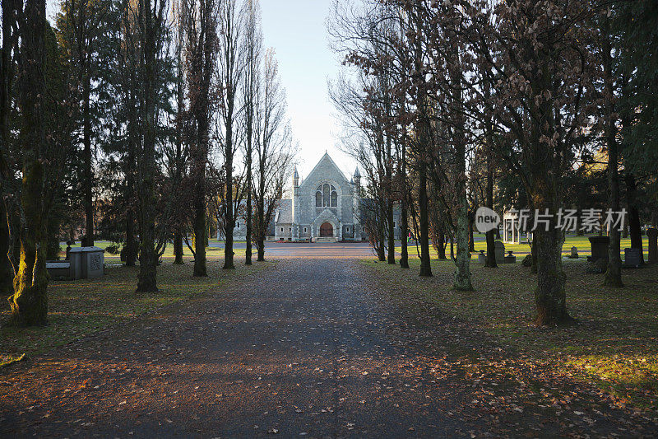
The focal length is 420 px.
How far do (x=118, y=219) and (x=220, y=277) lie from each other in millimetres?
8503

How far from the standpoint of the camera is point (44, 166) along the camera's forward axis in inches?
344

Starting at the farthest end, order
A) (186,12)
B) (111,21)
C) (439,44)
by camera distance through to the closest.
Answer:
(186,12), (111,21), (439,44)

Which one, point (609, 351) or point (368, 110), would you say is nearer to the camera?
point (609, 351)

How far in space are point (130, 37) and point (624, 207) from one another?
68.1 ft

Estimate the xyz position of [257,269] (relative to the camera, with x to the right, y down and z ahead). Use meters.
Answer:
(-4.26, 3.00, 24.88)

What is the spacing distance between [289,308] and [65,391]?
6342 millimetres

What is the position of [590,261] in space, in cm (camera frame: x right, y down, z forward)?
(1406, 226, 2239)

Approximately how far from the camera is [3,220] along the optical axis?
14031mm

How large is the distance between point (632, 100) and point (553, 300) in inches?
335

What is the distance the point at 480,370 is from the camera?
5797mm

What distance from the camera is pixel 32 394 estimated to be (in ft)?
16.5

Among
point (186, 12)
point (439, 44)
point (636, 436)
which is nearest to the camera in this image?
point (636, 436)

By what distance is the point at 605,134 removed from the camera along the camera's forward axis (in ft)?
44.9

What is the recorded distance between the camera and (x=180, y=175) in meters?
16.4

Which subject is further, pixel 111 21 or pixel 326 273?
pixel 326 273

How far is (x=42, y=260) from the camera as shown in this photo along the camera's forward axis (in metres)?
8.58

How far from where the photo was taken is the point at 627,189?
62.4 feet

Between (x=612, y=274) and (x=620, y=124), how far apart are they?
754 cm

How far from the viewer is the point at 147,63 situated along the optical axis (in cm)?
1452

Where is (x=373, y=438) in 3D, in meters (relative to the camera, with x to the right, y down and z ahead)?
(0.41, 2.02, 3.84)

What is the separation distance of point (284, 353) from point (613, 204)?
12728 millimetres

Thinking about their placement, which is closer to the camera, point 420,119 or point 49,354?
point 49,354
